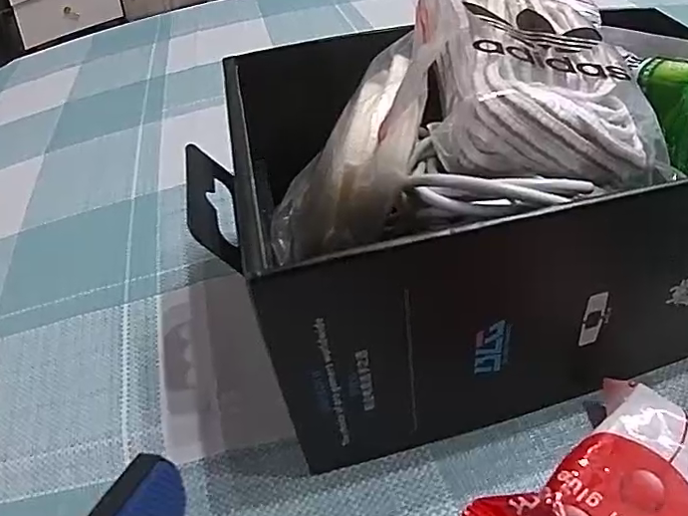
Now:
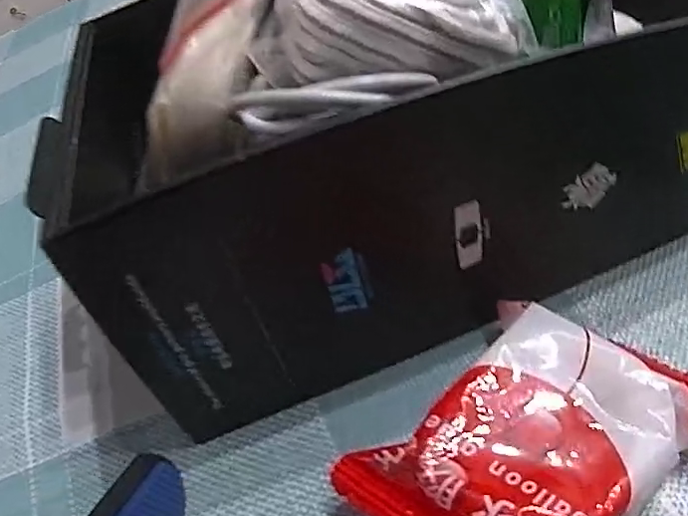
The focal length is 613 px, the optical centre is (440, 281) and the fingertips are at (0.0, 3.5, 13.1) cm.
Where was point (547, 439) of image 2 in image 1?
[655, 498]
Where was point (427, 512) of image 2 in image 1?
out of view
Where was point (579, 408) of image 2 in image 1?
[679, 474]
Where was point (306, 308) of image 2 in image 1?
[450, 365]
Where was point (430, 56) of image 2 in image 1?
[583, 162]
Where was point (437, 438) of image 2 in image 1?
[566, 490]
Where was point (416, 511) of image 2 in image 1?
out of view
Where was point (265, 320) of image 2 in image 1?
[416, 371]
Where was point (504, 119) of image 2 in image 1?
[640, 226]
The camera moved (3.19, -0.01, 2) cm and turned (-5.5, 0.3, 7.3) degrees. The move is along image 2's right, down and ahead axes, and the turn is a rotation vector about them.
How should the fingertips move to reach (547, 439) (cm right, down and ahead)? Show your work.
Match in image 1: (655, 498)
Lens distortion: too large to triangulate
Depth by eye ≈ 11.5 cm
Right of the camera ≈ 2.1 cm
Down from the camera ≈ 3.1 cm
From the fingertips = (right, down, depth) - fingertips = (2.1, 3.1, 11.5) - (0.0, 3.5, 13.1) = (2.1, -0.4, -1.6) cm
Between the fingers? maybe
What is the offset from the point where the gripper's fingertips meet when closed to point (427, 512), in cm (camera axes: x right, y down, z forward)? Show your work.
Match in image 1: out of view, so can't triangulate
Depth by eye ≈ 11.2 cm
Right of the camera ≈ -0.3 cm
Down from the camera ≈ 4.4 cm
From the fingertips = (right, down, depth) - fingertips = (-0.3, 4.4, 11.2) - (0.0, 3.5, 13.1) = (-0.3, 0.9, -1.9) cm
Between the fingers? yes
